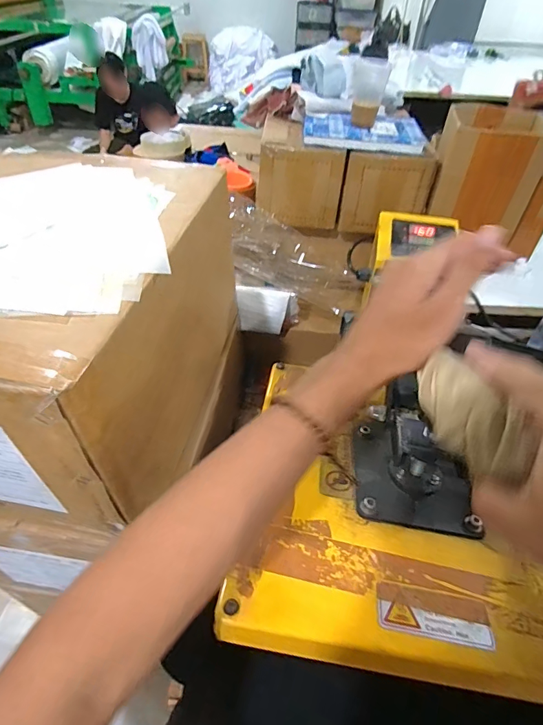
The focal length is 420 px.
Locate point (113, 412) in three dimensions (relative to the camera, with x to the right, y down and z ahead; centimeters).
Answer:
(-13.5, 4.3, 35.5)

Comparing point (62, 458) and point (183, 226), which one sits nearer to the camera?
point (62, 458)

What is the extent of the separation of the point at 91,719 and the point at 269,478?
0.489ft

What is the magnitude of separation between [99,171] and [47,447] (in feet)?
1.250

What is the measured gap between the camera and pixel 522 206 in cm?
72.0

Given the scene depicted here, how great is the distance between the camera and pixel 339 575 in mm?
383

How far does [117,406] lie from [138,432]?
5.8cm

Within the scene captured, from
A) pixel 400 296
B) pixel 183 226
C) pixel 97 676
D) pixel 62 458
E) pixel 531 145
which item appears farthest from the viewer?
pixel 531 145

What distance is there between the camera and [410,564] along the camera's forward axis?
398 mm

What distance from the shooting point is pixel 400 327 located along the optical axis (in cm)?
27.6

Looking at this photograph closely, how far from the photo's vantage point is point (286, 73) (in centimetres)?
82.6

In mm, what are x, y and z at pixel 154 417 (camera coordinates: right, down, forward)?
(-123, 58, 437)

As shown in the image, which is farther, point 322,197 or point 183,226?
point 322,197

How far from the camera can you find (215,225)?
1.879ft

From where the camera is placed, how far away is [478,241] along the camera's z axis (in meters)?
0.280

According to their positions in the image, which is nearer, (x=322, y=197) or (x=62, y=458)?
(x=62, y=458)

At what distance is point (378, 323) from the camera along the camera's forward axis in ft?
0.927

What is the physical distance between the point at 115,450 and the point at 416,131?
717mm

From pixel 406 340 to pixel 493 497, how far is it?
0.378 feet

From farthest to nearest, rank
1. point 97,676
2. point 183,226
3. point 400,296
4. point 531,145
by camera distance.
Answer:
point 531,145 → point 183,226 → point 400,296 → point 97,676

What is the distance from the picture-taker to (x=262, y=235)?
30.30 inches

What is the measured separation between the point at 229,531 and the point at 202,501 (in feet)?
0.078

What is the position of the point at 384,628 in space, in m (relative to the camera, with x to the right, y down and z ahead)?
(0.094, 0.222, 0.347)
